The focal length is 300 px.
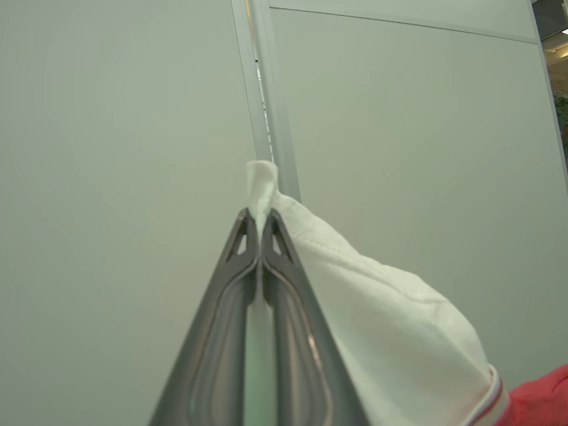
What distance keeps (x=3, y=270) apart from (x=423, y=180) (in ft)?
2.536

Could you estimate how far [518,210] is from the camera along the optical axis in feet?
2.619

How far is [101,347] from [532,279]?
0.973m

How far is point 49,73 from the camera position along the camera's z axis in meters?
0.394

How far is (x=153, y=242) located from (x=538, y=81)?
3.528 feet

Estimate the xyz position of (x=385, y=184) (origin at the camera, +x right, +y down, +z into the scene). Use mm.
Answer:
(206, -60, 633)

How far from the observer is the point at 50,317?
37.3cm

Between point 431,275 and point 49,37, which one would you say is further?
point 431,275

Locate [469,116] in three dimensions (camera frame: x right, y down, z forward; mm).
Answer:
(445, -233, 747)

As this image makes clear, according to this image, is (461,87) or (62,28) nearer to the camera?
(62,28)

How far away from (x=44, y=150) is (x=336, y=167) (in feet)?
1.622

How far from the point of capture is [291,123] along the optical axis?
555mm

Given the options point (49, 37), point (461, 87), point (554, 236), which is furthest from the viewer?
point (554, 236)

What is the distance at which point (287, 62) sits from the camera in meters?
0.560

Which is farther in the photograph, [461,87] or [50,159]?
[461,87]

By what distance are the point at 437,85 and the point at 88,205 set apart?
0.768 m

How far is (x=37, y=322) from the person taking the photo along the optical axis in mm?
365

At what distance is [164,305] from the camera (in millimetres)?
437

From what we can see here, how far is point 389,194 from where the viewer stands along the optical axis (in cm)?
63.5

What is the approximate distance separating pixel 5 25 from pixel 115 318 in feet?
1.557

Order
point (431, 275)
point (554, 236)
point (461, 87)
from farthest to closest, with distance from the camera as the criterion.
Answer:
point (554, 236), point (461, 87), point (431, 275)

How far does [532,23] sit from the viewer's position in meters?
0.864

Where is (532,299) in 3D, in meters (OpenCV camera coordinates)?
(0.621, 0.216, 0.802)
